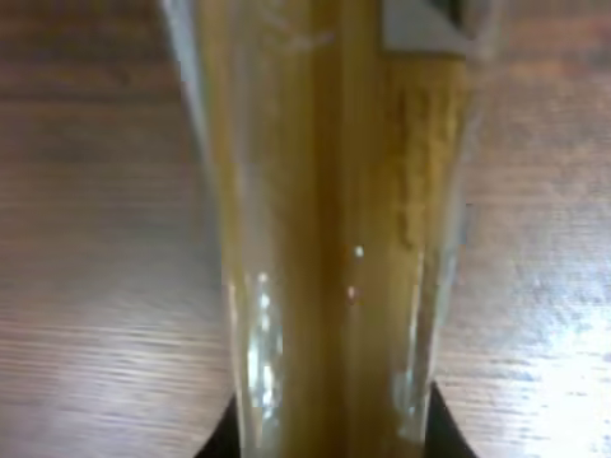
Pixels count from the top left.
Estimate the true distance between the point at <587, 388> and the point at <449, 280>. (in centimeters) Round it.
4 cm
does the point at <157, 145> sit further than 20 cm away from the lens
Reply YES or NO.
NO
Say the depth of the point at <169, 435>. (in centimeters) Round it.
14 cm
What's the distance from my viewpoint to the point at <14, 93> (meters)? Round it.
0.12 m
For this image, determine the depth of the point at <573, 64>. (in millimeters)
79 mm
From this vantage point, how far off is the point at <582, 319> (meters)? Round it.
0.09 m
